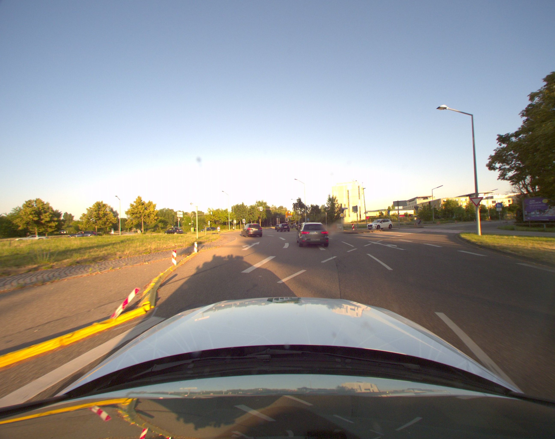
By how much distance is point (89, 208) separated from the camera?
53657 millimetres

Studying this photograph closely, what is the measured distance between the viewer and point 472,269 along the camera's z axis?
598 centimetres

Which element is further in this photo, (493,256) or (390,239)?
(390,239)

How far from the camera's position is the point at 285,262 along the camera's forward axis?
757cm

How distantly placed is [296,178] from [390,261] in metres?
35.4

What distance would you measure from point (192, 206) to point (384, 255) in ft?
47.5

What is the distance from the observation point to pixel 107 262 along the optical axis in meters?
7.68

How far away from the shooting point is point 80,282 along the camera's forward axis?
540 centimetres

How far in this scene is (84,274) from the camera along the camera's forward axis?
6153 millimetres

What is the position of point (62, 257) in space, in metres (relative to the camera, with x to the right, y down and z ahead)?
(-8.64, 1.52, 8.21)

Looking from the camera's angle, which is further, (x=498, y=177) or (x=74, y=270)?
(x=498, y=177)

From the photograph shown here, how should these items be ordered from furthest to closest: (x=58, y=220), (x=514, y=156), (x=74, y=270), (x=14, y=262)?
(x=58, y=220), (x=514, y=156), (x=14, y=262), (x=74, y=270)

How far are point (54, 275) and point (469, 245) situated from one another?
17.6 metres

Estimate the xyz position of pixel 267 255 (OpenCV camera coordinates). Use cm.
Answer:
(-62, 161, 916)

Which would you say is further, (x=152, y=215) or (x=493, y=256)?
(x=152, y=215)

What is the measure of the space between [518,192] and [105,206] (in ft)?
287

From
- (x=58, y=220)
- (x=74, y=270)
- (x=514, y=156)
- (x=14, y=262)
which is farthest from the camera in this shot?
(x=58, y=220)

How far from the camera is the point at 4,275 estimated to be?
5.95 m

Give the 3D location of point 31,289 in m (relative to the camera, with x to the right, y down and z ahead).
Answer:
(-5.91, 1.66, 4.90)

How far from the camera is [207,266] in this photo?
7.03m

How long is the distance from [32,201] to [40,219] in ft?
14.8

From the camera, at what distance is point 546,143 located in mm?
9944

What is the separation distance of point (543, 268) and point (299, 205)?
70.7 m
